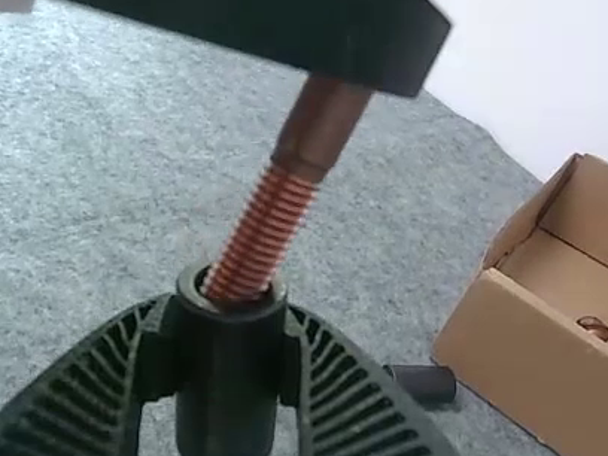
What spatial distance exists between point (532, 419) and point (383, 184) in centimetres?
19.2

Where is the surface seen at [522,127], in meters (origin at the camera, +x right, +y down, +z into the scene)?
(0.179, -0.083, 0.561)

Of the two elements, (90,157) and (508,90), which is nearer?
(90,157)

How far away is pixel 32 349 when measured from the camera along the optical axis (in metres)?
0.295

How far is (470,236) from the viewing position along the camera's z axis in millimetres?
463

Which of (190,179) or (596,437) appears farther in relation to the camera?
(190,179)

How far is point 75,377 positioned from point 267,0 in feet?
0.213

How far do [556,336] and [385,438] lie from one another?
24.8 centimetres

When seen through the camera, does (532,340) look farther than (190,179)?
No

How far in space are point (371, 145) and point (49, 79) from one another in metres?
0.238

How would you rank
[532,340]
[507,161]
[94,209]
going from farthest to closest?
1. [507,161]
2. [94,209]
3. [532,340]

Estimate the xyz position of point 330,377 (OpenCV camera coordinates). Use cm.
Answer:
(0.4, 2.3, 10.7)

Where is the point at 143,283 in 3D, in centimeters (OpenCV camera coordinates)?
(-8.2, 2.9, 34.3)

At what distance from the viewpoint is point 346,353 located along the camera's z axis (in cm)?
11.2

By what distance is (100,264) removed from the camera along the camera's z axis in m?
0.343

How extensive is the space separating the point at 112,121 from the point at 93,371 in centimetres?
35.9

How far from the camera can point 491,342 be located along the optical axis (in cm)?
34.0

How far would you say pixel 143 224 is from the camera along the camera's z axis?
0.374 metres

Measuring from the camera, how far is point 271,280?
0.122 meters

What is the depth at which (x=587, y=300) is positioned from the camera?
17.55 inches

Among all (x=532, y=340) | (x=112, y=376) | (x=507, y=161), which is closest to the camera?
(x=112, y=376)

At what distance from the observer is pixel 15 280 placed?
0.319m

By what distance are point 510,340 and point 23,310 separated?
230mm
